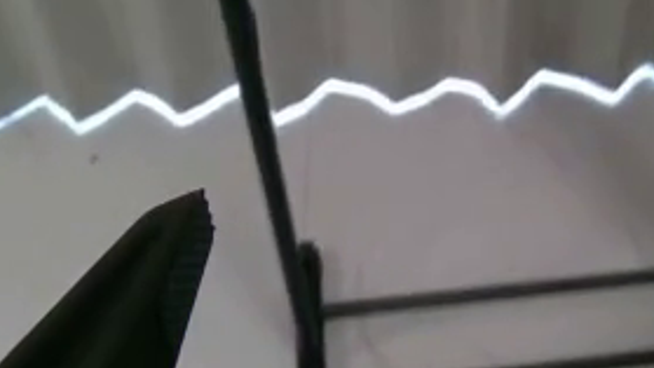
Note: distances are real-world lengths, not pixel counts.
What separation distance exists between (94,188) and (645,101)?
0.990 meters

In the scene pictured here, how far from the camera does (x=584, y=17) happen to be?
1.356 metres

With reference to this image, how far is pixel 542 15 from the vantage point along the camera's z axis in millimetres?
1363

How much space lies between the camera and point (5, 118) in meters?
1.479

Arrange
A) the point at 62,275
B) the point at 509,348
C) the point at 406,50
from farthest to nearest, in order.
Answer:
the point at 406,50
the point at 62,275
the point at 509,348

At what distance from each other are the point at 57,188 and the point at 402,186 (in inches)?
22.30

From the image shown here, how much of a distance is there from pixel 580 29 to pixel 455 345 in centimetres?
68.2

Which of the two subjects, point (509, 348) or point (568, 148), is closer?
point (509, 348)

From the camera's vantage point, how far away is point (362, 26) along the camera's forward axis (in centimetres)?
139.0

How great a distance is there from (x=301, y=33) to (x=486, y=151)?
1.268 feet

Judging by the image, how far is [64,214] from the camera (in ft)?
4.225

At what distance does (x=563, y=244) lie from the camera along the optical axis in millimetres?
1137

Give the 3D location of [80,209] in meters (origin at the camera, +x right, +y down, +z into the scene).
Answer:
(-0.385, 0.044, 1.294)

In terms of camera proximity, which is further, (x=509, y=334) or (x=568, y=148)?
(x=568, y=148)

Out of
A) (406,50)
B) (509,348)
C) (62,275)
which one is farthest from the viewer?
(406,50)

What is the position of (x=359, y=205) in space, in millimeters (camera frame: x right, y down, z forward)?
(57, 35, 1243)

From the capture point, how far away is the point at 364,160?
1.329 metres

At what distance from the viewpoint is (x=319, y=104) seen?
1455mm

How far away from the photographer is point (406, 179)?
50.51 inches

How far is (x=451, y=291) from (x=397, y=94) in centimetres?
47.8

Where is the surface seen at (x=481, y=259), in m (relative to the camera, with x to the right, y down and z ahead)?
(0.234, 0.113, 1.132)

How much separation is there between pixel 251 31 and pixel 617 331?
65.7 cm

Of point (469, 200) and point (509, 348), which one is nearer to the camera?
point (509, 348)
